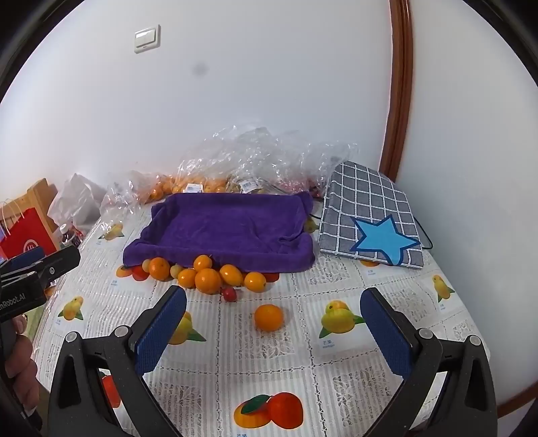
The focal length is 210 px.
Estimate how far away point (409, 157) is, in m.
0.55
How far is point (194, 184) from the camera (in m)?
0.55
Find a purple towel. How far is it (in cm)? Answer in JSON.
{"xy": [229, 229], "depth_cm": 44.8}
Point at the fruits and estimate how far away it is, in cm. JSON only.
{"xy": [208, 274], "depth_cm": 30.8}
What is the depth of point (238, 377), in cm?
21.3
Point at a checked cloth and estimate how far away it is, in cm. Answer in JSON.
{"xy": [367, 208], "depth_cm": 47.1}
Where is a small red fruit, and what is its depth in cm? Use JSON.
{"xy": [229, 293], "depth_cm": 30.2}
